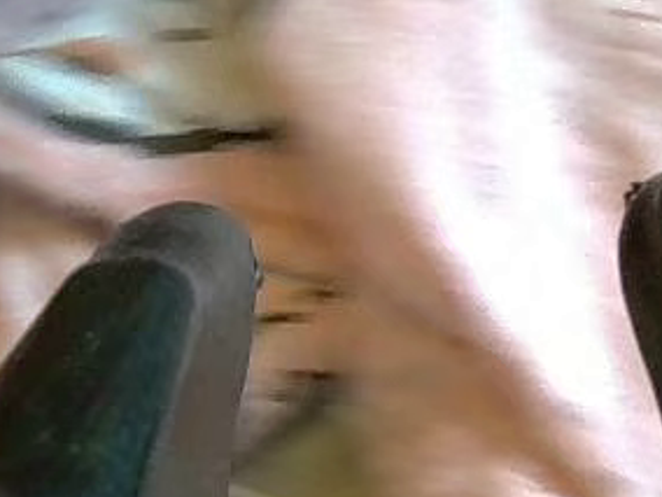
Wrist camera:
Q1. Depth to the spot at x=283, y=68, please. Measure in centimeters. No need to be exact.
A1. The camera is 30 cm from the spot at x=283, y=68.

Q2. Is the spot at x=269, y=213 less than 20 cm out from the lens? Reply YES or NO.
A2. NO

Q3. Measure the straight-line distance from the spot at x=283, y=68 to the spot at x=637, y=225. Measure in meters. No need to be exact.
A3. Best guess: 0.21 m.

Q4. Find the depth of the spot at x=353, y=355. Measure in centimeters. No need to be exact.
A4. Roughly 28 cm from the viewpoint.

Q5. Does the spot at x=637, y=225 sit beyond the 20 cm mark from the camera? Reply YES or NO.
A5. NO

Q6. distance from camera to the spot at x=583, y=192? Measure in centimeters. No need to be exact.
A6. Depth: 28 cm.

